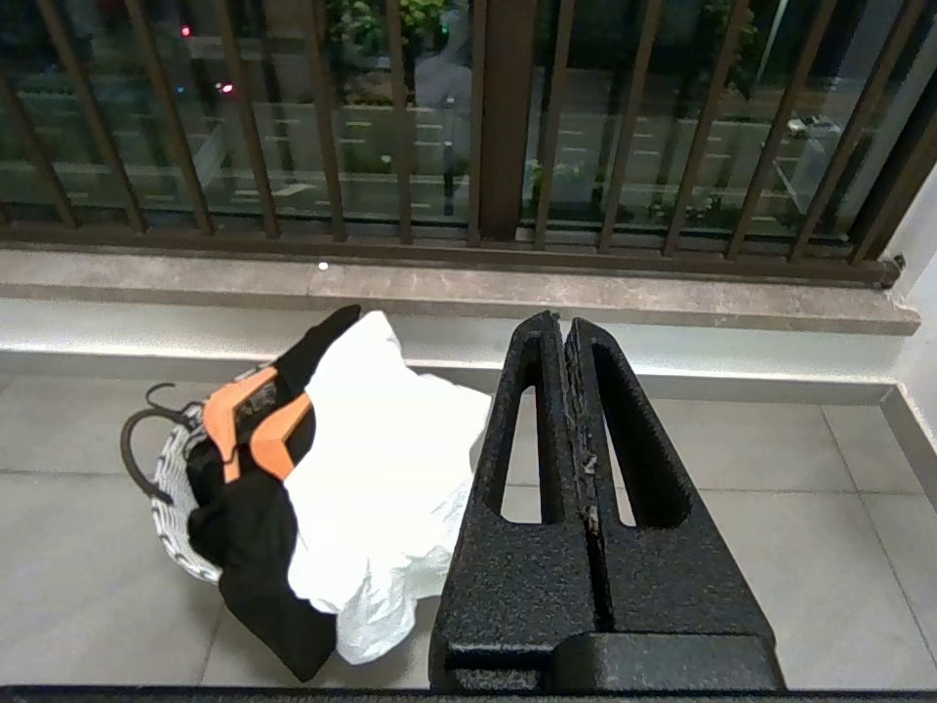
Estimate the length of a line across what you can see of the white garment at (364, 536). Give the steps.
True span ≈ 37.5 cm
Endpoints: (338, 651), (405, 366)
Apparent span = sqrt((405 - 338)^2 + (651 - 366)^2) = 293 px
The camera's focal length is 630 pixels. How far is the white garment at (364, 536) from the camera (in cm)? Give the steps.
Depth = focal length * true span / apparent span = 630 * 37.5 / 293 = 80.6 cm
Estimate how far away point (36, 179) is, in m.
1.140
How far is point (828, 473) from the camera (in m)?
1.296
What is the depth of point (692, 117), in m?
1.060
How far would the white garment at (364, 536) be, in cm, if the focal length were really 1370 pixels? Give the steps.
Depth = focal length * true span / apparent span = 1370 * 37.5 / 293 = 175.3 cm
